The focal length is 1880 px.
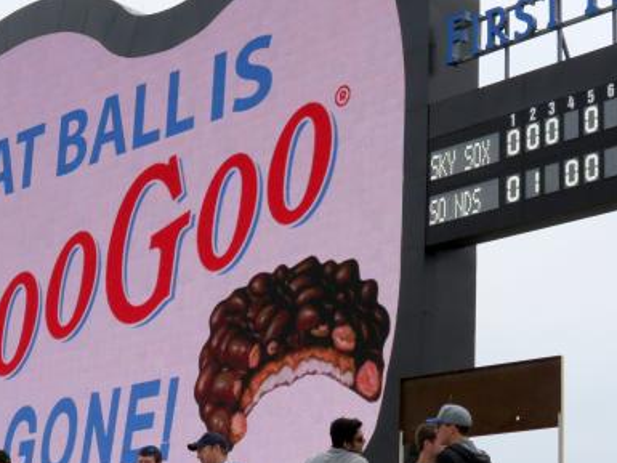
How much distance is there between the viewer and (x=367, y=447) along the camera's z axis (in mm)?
21669

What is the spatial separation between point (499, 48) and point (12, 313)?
10909 millimetres

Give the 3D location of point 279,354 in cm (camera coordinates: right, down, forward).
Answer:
(-35, 152, 2317)

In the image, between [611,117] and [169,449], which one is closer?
[611,117]

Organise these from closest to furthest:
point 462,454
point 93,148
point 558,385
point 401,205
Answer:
point 462,454 < point 558,385 < point 401,205 < point 93,148

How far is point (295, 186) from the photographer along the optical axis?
23.7 m

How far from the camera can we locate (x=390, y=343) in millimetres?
21727

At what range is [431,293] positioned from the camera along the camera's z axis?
21403 millimetres

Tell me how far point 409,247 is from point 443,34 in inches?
102

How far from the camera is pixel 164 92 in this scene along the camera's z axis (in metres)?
27.1

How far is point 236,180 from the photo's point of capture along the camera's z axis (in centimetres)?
2490

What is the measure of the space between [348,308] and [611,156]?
4.59 meters

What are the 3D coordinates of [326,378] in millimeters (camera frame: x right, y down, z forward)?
(210, 1757, 22480)

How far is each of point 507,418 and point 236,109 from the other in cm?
768

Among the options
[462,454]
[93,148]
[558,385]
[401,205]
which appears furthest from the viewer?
[93,148]

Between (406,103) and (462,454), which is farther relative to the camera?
(406,103)

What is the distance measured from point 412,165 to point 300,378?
9.97 ft

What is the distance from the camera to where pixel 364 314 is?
22.2m

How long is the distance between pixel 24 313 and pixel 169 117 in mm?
4413

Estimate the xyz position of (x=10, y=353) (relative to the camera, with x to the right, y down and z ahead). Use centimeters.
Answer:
(-461, 189, 2909)

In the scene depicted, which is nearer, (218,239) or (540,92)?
(540,92)

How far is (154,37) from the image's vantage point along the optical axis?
1089 inches

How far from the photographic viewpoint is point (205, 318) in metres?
24.9
